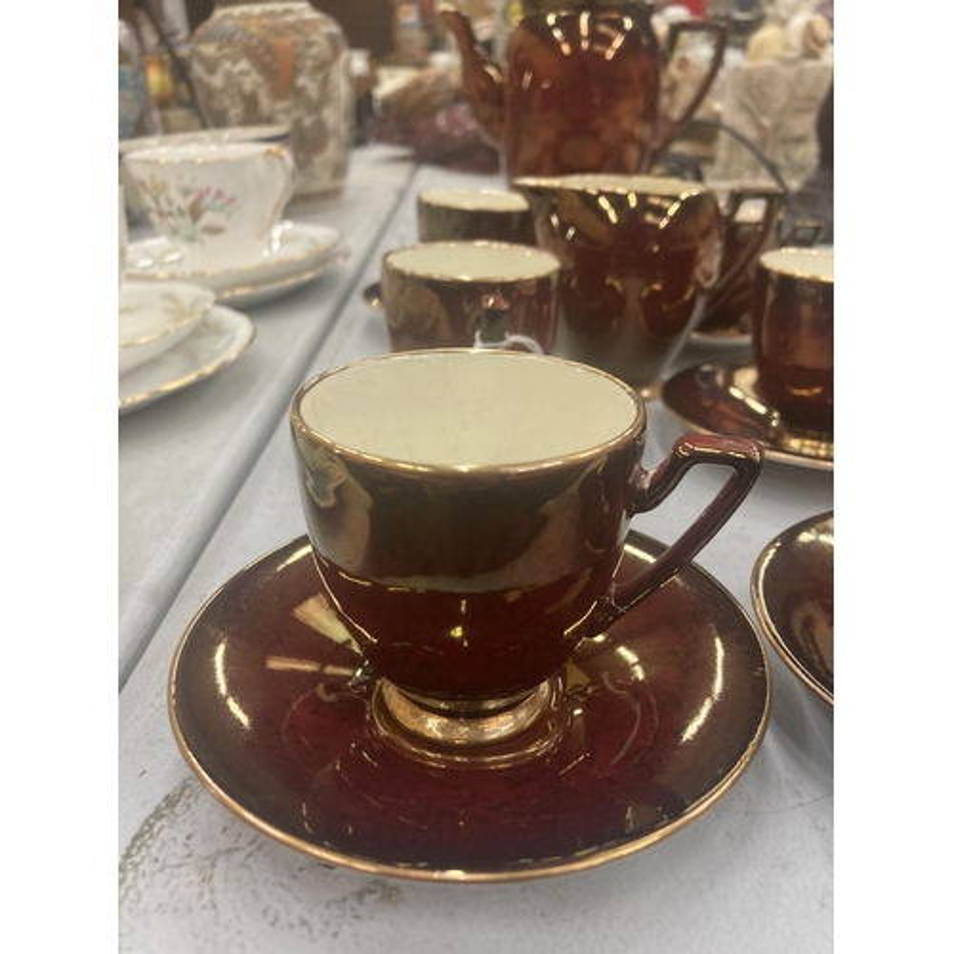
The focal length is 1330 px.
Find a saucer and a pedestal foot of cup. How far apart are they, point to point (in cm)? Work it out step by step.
Saucer: pixel (466, 815), depth ≈ 24.4 cm
Pedestal foot of cup: pixel (472, 727), depth ≈ 26.7 cm
Offset in the image plane ≈ 1.2 cm
Depth offset = 26.7 - 24.4 = 2.3 cm
Distance = √(offset in the image plane² + depth offset²) = √(1.2² + 2.3²) = 2.6 cm
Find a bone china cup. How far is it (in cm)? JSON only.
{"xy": [485, 525], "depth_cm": 24.3}
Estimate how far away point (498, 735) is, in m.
0.265
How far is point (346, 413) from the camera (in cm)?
29.0
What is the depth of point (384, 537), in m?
0.247
